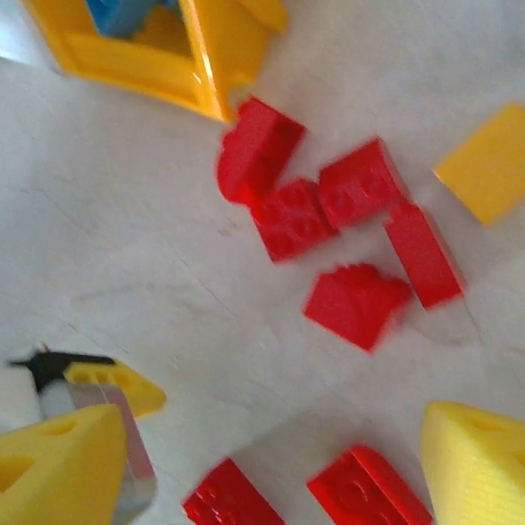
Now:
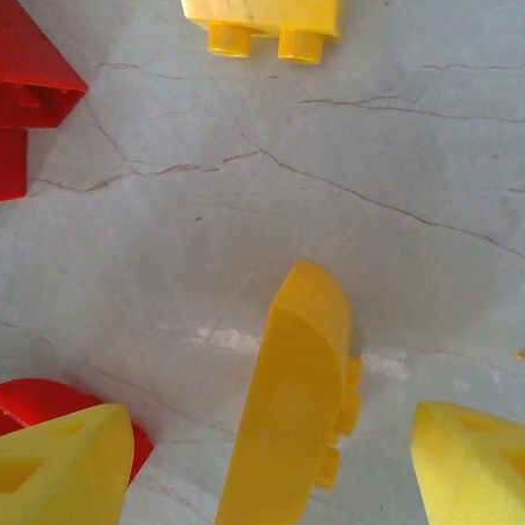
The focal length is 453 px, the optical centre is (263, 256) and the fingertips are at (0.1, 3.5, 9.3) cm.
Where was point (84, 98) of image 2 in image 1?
[462, 294]
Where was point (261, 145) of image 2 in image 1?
out of view
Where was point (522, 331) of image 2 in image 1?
out of view
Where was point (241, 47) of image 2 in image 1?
out of view
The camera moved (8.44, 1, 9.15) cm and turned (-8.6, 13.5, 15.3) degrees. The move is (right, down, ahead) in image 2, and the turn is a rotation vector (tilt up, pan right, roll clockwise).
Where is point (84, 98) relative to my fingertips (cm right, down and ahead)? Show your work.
In image 1: (462, 294)
Lens distortion: small
Corrected for the turn = (462, 294) rotated by (8.6, -13.5, -15.3) degrees = (340, 189)
Parallax in x = 340 - 84 = 256 px
Pixels from centre = 340 - 263 = 77 px
Depth = (focal length * move right - pixels from centre * move ahead) / parallax = (453 * 8.44 - 77 * 9.15) / 256 = (3823.32 - 704.55) / 256 = 3118.77 / 256 = 12.2 cm
Right of the camera = (x - centre x) * depth / focal length = (84 - 263) * 12.2 / 453 = -4.8 cm
Down from the camera = (y - centre y) * depth / focal length = (98 - 256) * 12.2 / 453 = -4.3 cm
Offset = (right, down, depth) - fingertips = (-4.8, -4.3, 12.2) - (0.1, 3.5, 9.3) = (-4.9, -7.8, 2.9) cm
If I closed now, would that point be between the fingertips? no
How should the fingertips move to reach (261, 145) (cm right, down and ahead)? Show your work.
In image 1: out of view, so can't triangulate
Depth ≈ 11.2 cm
Right of the camera = (x - centre x) * depth / focal length = (261 - 263) * 11.2 / 453 = 0.0 cm
Down from the camera = (y - centre y) * depth / focal length = (145 - 256) * 11.2 / 453 = -2.7 cm
Offset = (right, down, depth) - fingertips = (0.0, -2.7, 11.2) - (0.1, 3.5, 9.3) = (-0.1, -6.2, 1.9) cm
If I closed now, would that point be between the fingertips? no
